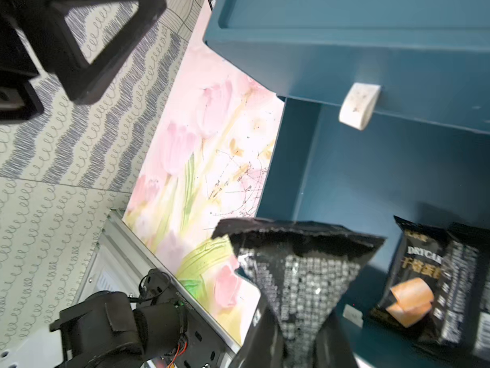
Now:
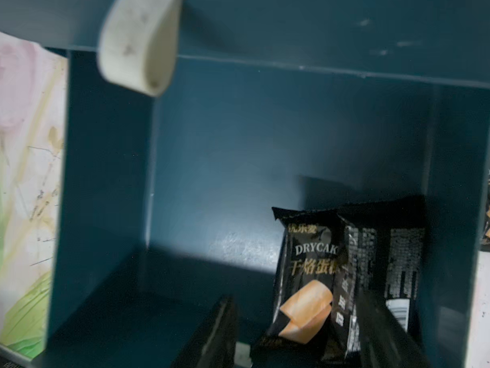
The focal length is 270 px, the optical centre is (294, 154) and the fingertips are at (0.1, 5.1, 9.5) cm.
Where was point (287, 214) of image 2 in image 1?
[405, 222]
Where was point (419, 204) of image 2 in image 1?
out of view
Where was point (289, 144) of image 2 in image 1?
[410, 174]
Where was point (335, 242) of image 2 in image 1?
[441, 254]
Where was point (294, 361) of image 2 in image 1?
[395, 336]
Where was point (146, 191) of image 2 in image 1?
[299, 190]
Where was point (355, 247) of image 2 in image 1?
[458, 258]
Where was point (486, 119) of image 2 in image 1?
out of view
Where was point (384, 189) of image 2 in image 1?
out of view
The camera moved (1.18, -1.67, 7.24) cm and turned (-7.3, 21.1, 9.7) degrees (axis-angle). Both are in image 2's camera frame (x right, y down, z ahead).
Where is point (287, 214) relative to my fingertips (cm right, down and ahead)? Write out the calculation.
In image 1: (405, 222)
Lens distortion: small, but non-square pixels can throw off triangulation
Depth by eye ~ 13.7 cm
Right of the camera ~ -0.4 cm
Down from the camera ~ 2.8 cm
Offset = (right, down, depth) - fingertips = (-0.4, 2.8, 13.7) - (0.1, 5.1, 9.5) = (-0.5, -2.3, 4.2) cm
Between the fingers? no
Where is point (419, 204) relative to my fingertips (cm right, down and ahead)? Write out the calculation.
In image 1: out of view, so can't triangulate
Depth by eye ~ 14.6 cm
Right of the camera ~ 6.8 cm
Down from the camera ~ 2.5 cm
Offset = (right, down, depth) - fingertips = (6.8, 2.5, 14.6) - (0.1, 5.1, 9.5) = (6.7, -2.6, 5.1) cm
Between the fingers? no
